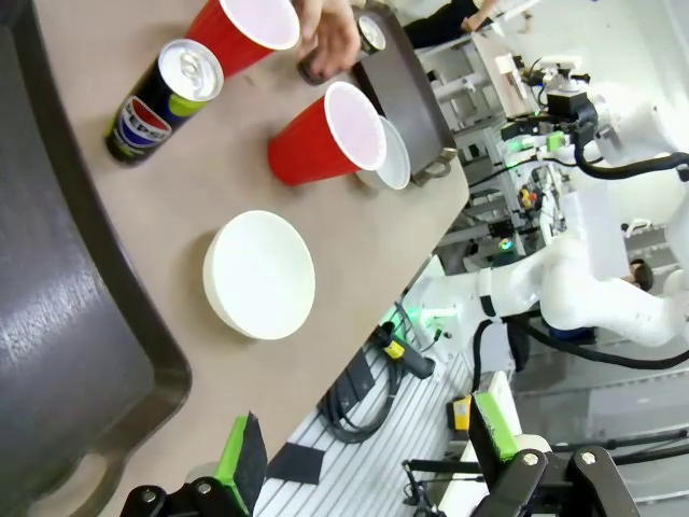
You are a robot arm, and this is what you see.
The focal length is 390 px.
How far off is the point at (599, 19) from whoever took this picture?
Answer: 278.7 cm
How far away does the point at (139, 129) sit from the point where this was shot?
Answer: 26.2 cm
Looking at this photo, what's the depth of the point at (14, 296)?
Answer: 20.2 cm
